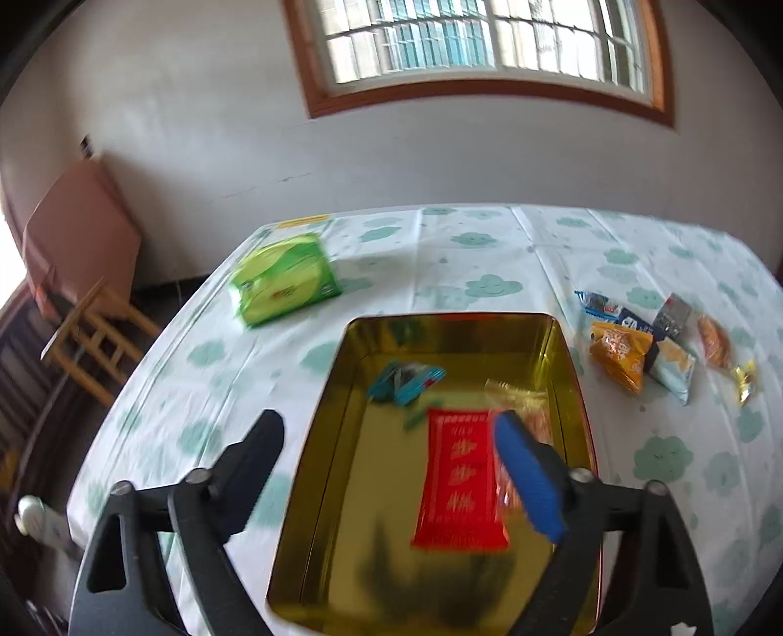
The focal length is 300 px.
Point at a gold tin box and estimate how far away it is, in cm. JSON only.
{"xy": [338, 431], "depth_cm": 21.6}
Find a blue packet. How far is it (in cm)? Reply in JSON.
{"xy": [406, 379], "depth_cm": 22.9}
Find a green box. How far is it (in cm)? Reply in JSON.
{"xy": [284, 278], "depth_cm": 34.3}
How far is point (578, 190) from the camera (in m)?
0.95
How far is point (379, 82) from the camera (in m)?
0.88
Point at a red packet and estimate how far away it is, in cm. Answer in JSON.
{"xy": [458, 485], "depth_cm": 17.6}
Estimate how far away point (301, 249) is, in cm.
34.9
